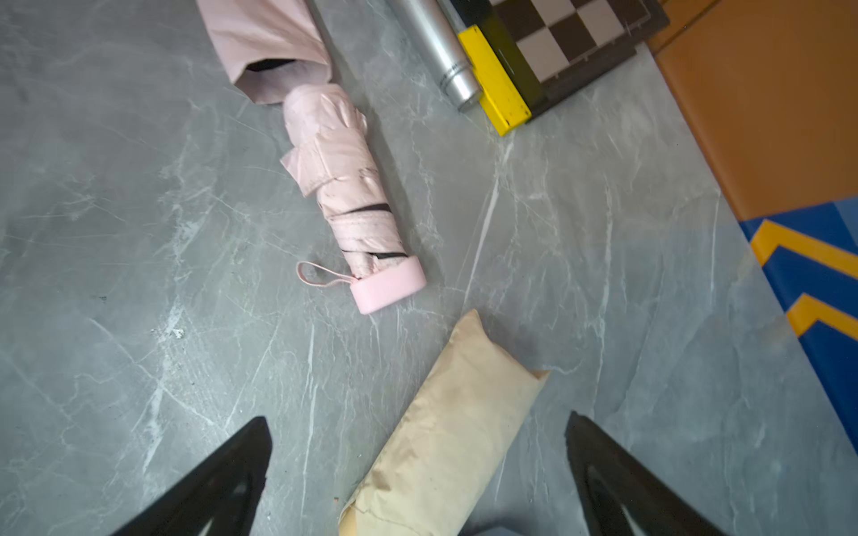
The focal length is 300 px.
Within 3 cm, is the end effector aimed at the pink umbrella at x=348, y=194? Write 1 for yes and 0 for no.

0

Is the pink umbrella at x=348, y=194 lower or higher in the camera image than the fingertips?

higher

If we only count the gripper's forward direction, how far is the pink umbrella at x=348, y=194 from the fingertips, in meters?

0.144 m

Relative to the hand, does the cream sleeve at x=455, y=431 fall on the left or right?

right

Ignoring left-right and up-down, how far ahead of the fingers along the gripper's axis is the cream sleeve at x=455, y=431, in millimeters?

72 mm

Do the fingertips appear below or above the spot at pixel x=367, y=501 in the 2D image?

above

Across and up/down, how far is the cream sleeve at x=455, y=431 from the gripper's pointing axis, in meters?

right by 0.022 m / down by 0.098 m

